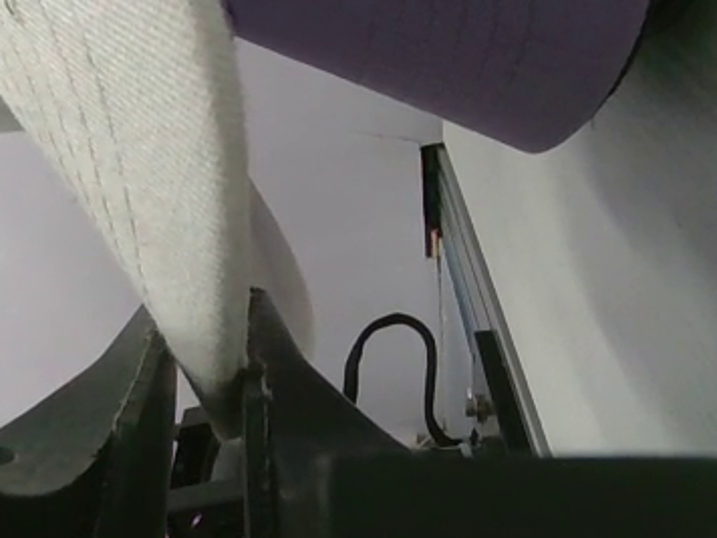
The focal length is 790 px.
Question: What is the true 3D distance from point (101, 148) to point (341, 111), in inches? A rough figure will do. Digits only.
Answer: 21

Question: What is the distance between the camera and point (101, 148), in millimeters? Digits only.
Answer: 90

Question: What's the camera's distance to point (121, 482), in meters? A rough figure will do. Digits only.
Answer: 0.07

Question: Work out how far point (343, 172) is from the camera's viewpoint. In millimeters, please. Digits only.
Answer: 633

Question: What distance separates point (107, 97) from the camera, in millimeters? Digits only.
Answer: 83

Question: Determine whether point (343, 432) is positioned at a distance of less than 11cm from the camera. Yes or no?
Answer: Yes

